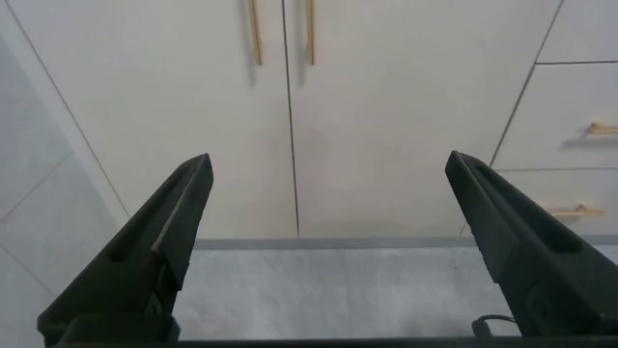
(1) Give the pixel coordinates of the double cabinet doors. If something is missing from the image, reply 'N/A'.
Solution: (290, 106)
